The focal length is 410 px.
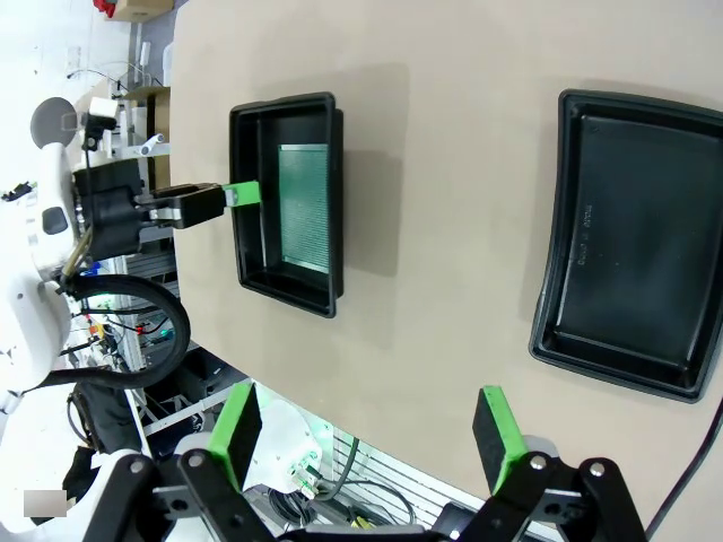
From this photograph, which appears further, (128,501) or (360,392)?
(360,392)

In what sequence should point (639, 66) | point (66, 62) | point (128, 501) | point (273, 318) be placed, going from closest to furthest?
point (128, 501) < point (639, 66) < point (273, 318) < point (66, 62)

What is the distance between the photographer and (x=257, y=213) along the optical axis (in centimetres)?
41.7

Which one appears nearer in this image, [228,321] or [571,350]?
[571,350]

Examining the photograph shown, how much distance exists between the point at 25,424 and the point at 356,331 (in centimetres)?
309.4

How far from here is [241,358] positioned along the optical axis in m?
0.592

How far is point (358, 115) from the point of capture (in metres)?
0.360

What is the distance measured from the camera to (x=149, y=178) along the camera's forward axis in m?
1.717

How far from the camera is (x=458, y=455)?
377 mm

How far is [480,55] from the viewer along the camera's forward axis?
27.4cm

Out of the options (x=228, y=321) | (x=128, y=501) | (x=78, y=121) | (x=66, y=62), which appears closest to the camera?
(x=128, y=501)

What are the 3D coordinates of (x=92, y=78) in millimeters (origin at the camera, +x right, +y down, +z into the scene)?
(-1997, -1510, 2254)

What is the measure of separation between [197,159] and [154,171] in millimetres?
1368

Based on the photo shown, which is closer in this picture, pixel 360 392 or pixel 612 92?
pixel 612 92

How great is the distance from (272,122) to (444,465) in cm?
39.4

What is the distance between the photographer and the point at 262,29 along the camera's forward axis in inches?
16.22

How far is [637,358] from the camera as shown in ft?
0.801

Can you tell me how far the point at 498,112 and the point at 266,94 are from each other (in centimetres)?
28.0

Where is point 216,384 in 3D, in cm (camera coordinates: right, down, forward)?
(-92.1, 65.6, 241.2)

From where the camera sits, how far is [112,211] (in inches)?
11.90

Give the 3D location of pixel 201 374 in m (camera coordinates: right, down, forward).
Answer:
(-0.993, 0.578, 2.347)

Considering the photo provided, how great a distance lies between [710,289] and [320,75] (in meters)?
0.395

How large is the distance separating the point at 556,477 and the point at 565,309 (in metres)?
0.211
